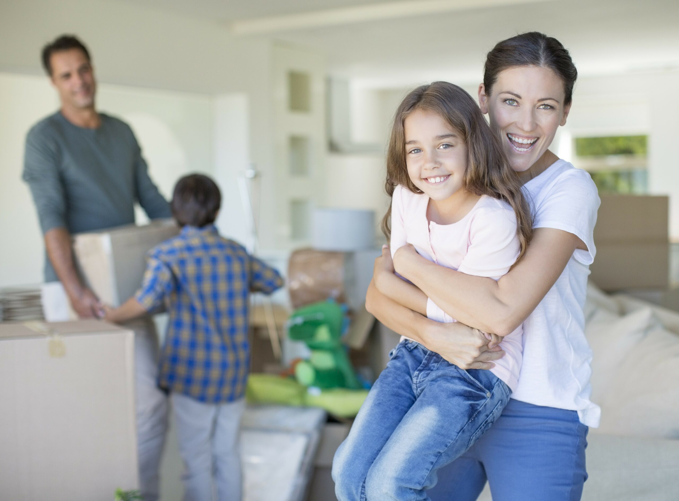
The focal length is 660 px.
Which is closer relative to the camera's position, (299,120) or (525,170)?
(525,170)

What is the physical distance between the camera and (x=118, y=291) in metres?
2.14

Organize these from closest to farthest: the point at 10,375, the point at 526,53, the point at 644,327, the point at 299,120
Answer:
the point at 526,53, the point at 10,375, the point at 644,327, the point at 299,120

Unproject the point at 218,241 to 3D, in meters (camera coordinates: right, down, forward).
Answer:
(-0.41, -0.03, 2.26)

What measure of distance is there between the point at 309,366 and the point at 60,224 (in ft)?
3.75

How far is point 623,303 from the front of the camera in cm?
306

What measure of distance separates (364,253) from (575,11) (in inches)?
132

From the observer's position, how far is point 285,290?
418 cm

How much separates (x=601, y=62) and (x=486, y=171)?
762 cm

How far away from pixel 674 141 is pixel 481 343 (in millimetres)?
8297

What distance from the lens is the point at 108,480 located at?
1478 millimetres

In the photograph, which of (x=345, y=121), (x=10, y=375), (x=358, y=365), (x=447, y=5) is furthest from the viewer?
(x=345, y=121)

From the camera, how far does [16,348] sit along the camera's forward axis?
1.38 meters

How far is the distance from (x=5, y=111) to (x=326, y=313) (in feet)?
10.8

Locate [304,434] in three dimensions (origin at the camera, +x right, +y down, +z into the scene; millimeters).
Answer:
(-129, 685, 2461)

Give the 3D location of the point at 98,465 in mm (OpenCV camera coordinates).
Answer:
(-539, 482, 1475)

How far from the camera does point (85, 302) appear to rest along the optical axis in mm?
2105

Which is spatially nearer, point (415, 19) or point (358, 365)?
point (358, 365)

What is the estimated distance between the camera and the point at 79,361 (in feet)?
4.79

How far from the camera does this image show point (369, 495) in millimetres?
971

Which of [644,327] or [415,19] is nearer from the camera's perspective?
[644,327]

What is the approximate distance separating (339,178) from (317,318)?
600 centimetres

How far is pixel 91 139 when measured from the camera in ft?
7.45
